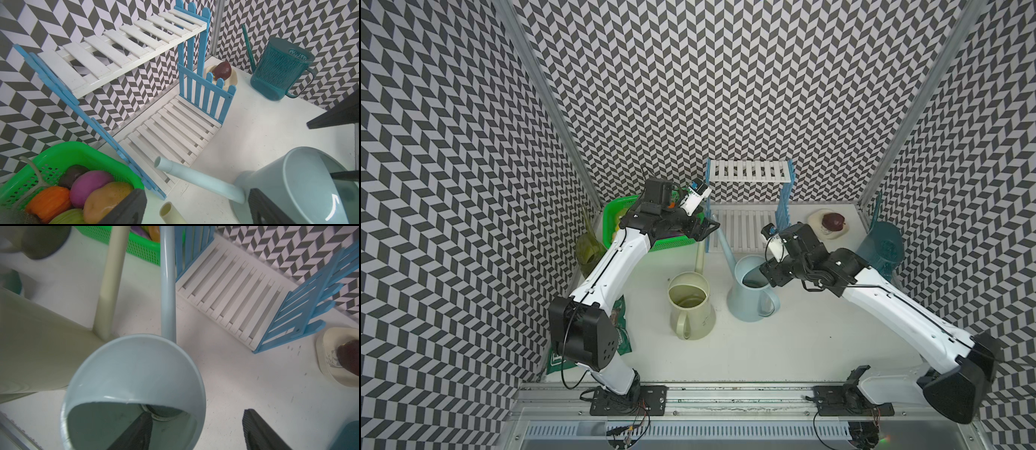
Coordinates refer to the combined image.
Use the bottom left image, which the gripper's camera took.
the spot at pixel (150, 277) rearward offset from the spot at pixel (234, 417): 0.063 m
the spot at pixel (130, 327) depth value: 0.322 m
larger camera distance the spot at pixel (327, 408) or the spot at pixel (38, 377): the spot at pixel (327, 408)
